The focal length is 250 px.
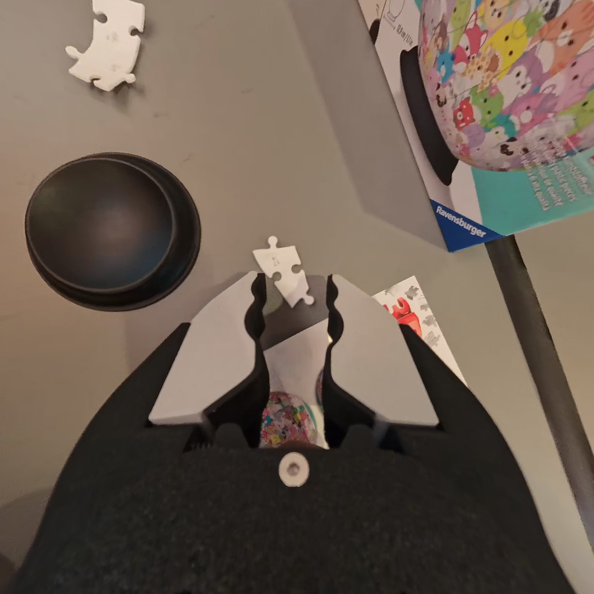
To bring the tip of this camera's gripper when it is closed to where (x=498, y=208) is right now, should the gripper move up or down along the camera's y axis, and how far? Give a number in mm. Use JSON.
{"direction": "up", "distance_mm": 34}

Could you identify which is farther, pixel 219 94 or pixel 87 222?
pixel 219 94

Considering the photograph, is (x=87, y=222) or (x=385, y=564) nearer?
(x=385, y=564)

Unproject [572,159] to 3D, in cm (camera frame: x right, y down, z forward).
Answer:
(10.2, -5.1, 9.2)

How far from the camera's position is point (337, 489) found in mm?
46

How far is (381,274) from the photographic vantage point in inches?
6.32

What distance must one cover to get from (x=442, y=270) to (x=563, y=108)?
3.57 inches

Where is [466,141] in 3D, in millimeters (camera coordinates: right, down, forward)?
(88, -80, 129)

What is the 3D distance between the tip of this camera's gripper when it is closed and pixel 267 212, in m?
0.047

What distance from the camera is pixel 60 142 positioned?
0.468ft

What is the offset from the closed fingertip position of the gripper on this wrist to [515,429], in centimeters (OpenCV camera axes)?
(14.5, 9.8, 2.1)

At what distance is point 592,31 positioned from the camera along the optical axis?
78mm

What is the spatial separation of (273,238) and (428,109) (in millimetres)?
115

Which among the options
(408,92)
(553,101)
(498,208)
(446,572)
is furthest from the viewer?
(408,92)

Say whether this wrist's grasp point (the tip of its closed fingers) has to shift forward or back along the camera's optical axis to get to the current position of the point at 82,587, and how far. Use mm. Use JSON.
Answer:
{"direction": "back", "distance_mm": 107}

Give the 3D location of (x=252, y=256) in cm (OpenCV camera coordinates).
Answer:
(-2.7, -2.5, 15.2)

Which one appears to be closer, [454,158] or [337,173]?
[454,158]

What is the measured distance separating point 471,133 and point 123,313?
0.683ft

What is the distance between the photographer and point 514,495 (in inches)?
1.94

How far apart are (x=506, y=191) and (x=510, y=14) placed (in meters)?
0.065

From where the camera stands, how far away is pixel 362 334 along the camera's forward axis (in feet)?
0.287

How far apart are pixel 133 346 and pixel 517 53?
222 millimetres

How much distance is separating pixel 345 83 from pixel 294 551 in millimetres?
222

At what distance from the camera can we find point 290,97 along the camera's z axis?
0.523 ft

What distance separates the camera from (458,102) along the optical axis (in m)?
0.126

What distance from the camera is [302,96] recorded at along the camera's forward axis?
16.0 centimetres

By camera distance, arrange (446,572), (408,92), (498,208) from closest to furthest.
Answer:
(446,572) → (498,208) → (408,92)
